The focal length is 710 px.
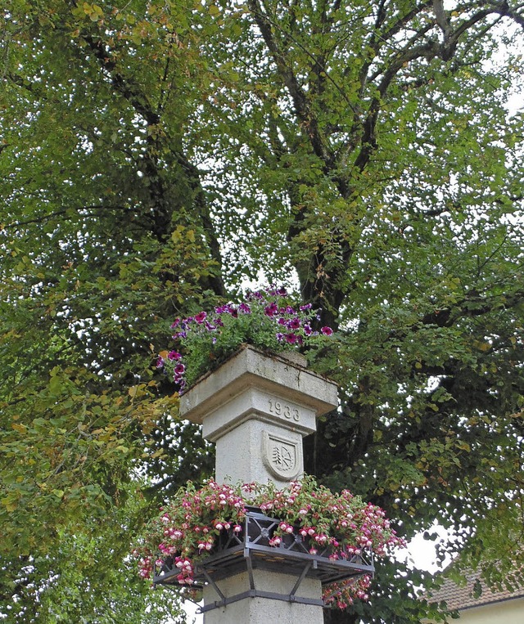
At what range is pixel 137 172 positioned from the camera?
9898 mm

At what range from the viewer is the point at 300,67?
32.0 feet

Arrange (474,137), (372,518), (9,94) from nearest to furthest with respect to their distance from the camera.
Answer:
(372,518) < (9,94) < (474,137)

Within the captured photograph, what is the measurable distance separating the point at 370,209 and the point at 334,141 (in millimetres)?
3738

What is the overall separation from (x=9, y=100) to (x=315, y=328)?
4.70 metres

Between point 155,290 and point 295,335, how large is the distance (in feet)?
11.9

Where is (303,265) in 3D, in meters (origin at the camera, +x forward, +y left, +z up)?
(10.16, -0.59, 0.66)

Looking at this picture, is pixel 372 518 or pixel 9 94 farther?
pixel 9 94

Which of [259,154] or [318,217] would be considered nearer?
[318,217]

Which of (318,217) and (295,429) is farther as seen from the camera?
(318,217)

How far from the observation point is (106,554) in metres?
10.5

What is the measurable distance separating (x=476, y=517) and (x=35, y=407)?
18.5ft

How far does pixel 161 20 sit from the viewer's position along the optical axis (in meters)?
6.71

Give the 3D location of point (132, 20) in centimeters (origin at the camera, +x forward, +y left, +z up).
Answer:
(688, 125, 281)

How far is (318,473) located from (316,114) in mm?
5076

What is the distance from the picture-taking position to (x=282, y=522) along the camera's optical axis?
3.92 metres

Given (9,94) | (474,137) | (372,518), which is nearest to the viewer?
(372,518)

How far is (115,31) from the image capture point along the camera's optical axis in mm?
9062

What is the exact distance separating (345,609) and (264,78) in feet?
25.4

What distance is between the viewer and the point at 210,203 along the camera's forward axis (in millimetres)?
10992

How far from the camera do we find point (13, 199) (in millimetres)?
10398

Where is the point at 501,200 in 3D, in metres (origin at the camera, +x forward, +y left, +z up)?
(9.09, -3.05, 1.42)

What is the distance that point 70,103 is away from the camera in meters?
9.56
